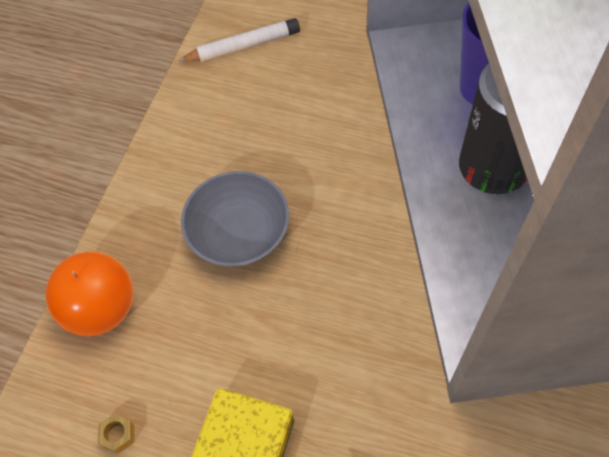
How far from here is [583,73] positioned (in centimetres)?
33.4

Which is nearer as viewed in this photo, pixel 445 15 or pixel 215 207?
pixel 215 207

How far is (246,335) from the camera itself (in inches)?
24.08

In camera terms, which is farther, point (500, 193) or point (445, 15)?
point (445, 15)

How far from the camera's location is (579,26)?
0.35 m

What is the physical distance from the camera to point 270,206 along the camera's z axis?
65.8cm

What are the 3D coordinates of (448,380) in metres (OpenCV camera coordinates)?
(0.117, 0.123, 0.571)

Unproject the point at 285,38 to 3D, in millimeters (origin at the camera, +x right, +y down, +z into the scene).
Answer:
(-21, -208, 773)

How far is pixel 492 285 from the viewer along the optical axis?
0.61 m

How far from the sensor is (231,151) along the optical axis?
705 millimetres

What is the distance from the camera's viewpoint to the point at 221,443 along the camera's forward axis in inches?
21.28

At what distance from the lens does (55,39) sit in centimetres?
173.7

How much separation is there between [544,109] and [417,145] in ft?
1.17

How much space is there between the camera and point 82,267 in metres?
0.58

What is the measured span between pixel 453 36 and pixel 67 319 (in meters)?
0.48

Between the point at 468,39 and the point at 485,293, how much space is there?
0.23m

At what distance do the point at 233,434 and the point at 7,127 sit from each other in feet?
4.26

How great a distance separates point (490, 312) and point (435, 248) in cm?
21.8

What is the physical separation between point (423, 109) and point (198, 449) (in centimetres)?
38.6

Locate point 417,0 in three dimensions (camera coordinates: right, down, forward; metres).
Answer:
(0.116, -0.234, 0.725)
